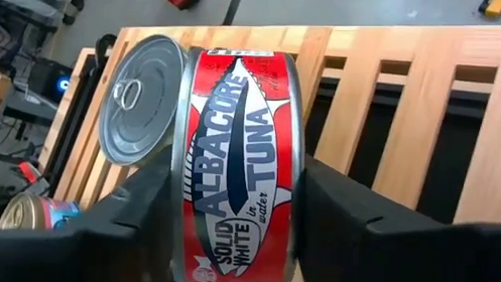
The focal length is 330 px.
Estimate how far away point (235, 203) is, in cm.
8.3
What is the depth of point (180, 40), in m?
0.250
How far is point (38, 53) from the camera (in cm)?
400.6
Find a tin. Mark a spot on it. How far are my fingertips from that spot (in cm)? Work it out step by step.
Where the fingertips would meet: at (235, 160), depth ≈ 10.9 cm
Tin: at (238, 147), depth ≈ 8.4 cm
Ahead = object depth − fingertip depth = 8.4 − 10.9 = -2.5 cm
Right of the fingertips ≈ -0.2 cm
Down from the fingertips ≈ -0.8 cm
Straight-line distance = √(ahead² + right² + down²) = √((-2.5)² + (-0.2)² + (-0.8)²) = 2.6 cm
